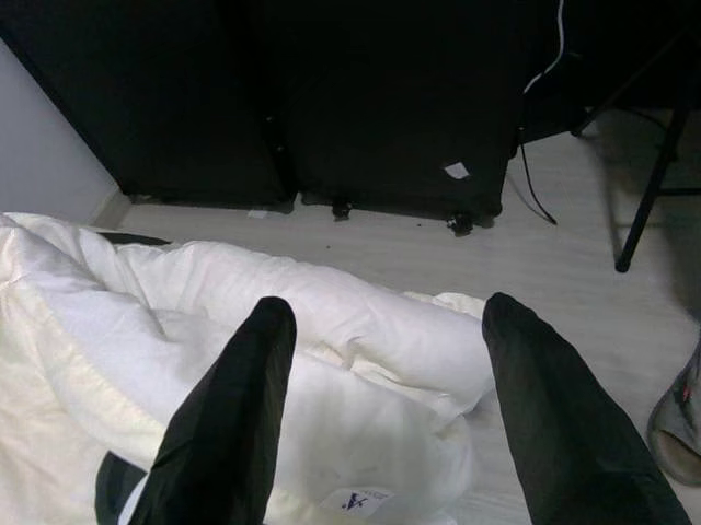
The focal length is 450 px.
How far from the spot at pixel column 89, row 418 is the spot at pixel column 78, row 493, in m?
0.042 meters
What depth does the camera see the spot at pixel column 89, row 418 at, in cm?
27.0 centimeters
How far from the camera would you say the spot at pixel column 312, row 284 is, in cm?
32.2 centimeters
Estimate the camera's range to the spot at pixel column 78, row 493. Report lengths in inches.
10.3 inches
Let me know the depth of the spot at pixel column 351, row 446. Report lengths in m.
0.270 meters
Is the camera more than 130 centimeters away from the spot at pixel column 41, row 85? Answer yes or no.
No
